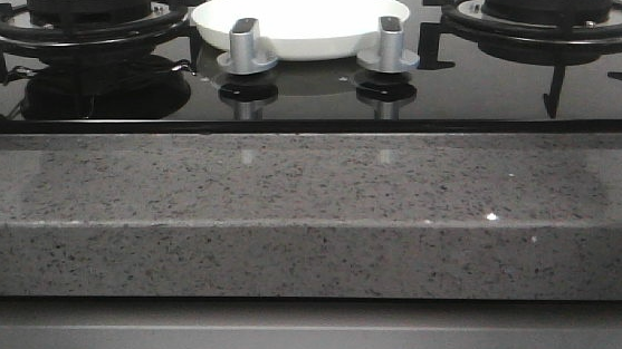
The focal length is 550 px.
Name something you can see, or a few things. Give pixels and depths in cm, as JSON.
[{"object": "black glass gas cooktop", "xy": [480, 93], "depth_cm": 84.4}]
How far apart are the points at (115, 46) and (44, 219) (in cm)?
25.3
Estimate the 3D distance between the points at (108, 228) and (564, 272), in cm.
19.7
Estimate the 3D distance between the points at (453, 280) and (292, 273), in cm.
7.1
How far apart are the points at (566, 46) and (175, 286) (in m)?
0.36
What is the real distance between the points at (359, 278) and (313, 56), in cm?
19.4
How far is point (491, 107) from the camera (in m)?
0.85
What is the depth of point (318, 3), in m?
0.55
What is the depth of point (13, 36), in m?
0.46
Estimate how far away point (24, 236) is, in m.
0.24
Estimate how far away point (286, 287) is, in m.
0.24
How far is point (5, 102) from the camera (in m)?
0.87
